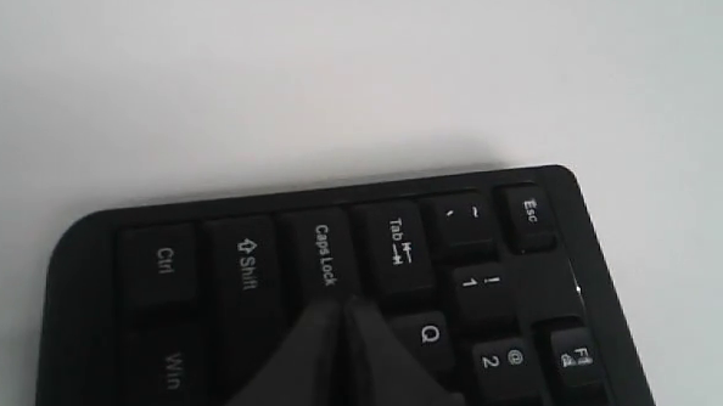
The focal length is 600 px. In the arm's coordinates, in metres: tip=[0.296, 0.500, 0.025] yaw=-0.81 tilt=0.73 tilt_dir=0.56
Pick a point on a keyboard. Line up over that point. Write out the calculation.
Keyboard: at (172, 299)
Where the gripper would land: (312, 384)
Gap right in the image ≈ -0.035 m
Gap up in the image ≈ 0.017 m
Image right, in the arm's axes = (cos(yaw), sin(yaw)) = (cos(-0.81), sin(-0.81)) = (0.689, -0.724)
Image up, in the arm's axes = (-sin(yaw), cos(yaw)) = (0.724, 0.689)
Move = gap right × image right + gap up × image up = -0.035 × (0.689, -0.724) + 0.017 × (0.724, 0.689) = (-0.012, 0.037) m
Goal = tip + move = (0.296, 0.500) + (-0.012, 0.037) = (0.284, 0.537) m
Distance to move = √((-0.012)² + 0.037²) = 0.039 m
Lined up to begin with (within 0.02 m)? 0.039 ≥ 0.02, so no
